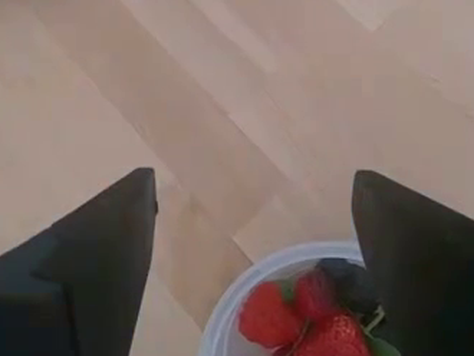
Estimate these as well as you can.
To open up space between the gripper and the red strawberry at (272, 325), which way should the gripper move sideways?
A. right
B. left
B.
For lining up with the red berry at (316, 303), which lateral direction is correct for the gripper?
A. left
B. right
B.
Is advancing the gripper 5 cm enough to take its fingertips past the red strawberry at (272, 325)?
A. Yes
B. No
B.
